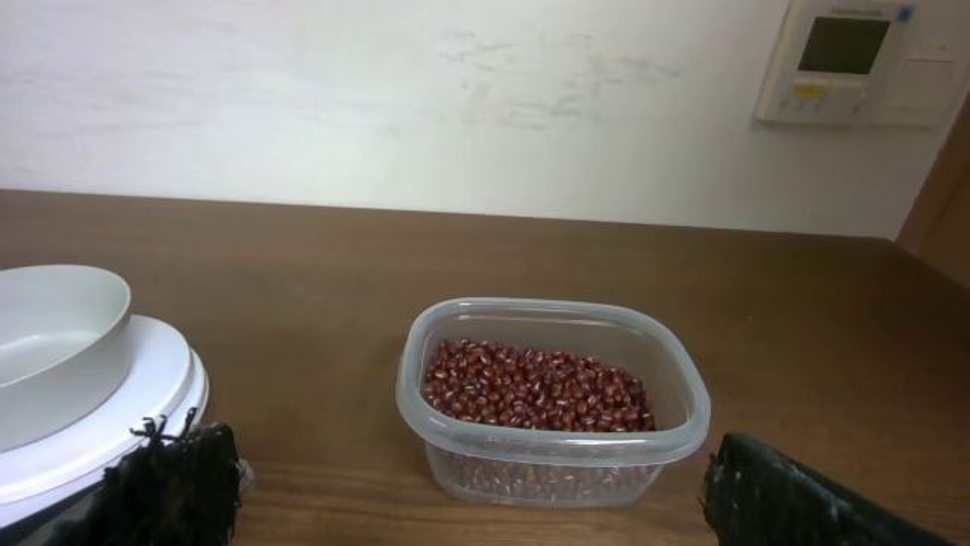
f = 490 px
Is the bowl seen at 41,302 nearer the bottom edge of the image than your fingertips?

no

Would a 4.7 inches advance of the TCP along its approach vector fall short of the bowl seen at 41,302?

yes

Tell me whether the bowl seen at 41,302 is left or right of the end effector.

left

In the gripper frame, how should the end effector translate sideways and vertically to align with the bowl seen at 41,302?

10.5 inches left / 2.7 inches down

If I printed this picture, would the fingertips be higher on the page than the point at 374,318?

no

